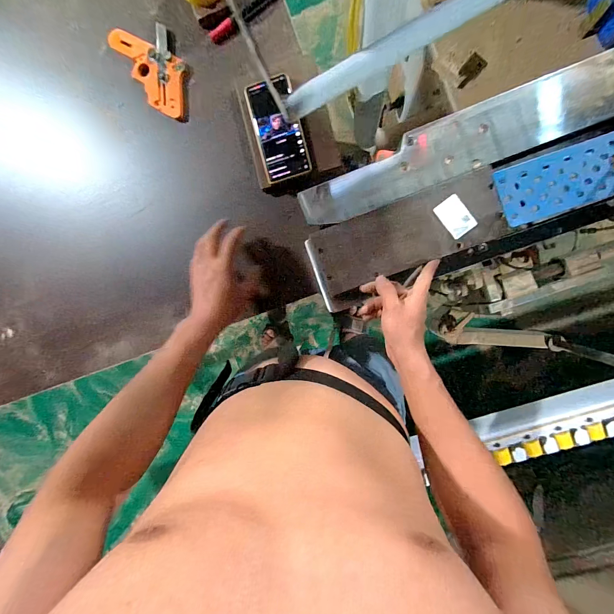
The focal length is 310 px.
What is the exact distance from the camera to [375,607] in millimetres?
184

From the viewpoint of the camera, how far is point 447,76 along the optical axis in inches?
31.31

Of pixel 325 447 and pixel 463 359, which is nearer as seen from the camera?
pixel 325 447

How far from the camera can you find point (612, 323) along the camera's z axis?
1.40m

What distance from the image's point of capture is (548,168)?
42.4 centimetres

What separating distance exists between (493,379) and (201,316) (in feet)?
4.26

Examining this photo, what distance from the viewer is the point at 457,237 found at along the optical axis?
1.608 feet

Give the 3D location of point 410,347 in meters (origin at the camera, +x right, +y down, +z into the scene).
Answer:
(0.143, 0.056, 0.428)

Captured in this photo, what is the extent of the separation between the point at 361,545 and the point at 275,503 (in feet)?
0.24

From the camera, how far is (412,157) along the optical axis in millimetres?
495

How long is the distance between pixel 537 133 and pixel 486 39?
0.44 m

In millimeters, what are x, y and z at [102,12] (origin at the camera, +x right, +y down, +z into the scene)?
(-385, -554, 583)

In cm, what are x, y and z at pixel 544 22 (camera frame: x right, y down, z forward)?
(54.2, -64.7, 70.5)

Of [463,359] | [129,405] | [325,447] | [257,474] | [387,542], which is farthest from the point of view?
[463,359]

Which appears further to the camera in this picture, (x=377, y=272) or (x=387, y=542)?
(x=377, y=272)

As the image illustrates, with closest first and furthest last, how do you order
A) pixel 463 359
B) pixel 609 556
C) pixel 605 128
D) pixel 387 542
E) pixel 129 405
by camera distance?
pixel 387 542, pixel 129 405, pixel 605 128, pixel 463 359, pixel 609 556

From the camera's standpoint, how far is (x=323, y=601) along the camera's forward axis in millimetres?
187

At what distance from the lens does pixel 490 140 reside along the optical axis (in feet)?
1.62

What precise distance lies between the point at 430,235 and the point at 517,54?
2.090 ft

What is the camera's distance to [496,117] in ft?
1.57

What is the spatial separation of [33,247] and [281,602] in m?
1.29

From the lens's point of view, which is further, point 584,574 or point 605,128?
point 584,574

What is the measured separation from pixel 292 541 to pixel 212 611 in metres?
0.06
